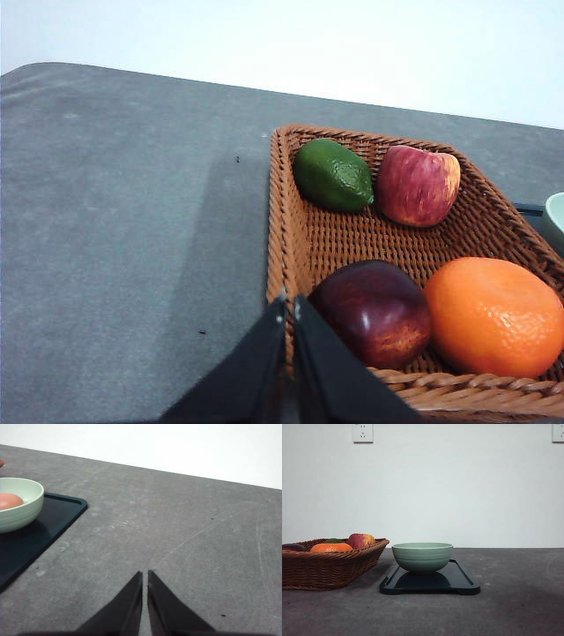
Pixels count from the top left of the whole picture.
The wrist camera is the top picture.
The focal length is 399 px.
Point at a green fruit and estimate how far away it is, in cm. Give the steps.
Location: (334, 175)
Endpoints: (295, 154), (373, 202)
Span in pixels = √((373 - 295)² + (202 - 154)²) = 92 px
Real span ≈ 8.4 cm
Distance from the camera = focal length · real span / span in pixels = 399 · 8.4 / 92 = 36.4 cm
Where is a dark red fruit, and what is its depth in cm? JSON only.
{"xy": [375, 311], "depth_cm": 20.0}
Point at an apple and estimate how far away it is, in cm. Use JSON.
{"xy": [419, 184], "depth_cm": 33.5}
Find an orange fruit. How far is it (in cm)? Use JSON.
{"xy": [494, 314], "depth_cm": 21.2}
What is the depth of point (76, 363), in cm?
22.6
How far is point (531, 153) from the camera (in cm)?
63.9
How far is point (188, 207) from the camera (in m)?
0.370
